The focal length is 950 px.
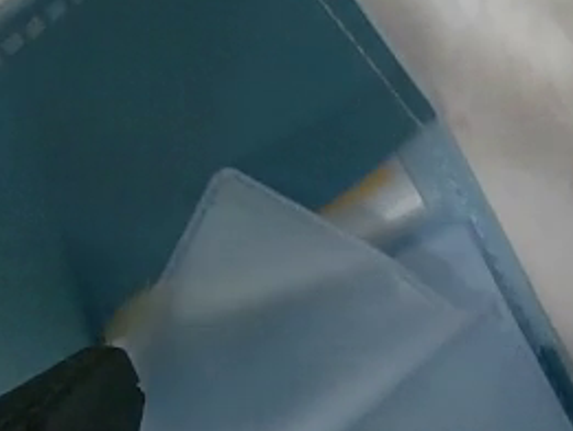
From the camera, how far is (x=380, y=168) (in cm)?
15.0

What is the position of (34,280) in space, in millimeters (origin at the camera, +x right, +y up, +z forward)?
(-34, -9, 135)

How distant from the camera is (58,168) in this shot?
122 mm

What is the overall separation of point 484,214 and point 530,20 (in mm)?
31

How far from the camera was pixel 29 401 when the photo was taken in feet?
0.397

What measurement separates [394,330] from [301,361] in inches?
0.65

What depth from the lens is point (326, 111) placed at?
0.439 ft

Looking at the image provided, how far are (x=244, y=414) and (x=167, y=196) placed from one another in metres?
0.049

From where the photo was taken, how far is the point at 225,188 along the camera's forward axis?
0.451 feet

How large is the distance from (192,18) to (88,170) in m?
0.024

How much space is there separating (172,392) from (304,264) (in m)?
0.032

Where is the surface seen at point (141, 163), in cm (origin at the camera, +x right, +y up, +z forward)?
(-1.8, 0.7, 12.6)

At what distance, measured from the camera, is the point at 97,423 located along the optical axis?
136 millimetres

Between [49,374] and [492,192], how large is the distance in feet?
0.232

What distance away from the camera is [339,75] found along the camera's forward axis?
0.427ft

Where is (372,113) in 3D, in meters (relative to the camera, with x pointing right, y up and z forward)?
(0.013, 0.015, 0.139)

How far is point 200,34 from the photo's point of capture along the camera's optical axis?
115 mm

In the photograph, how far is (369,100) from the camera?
0.136 meters
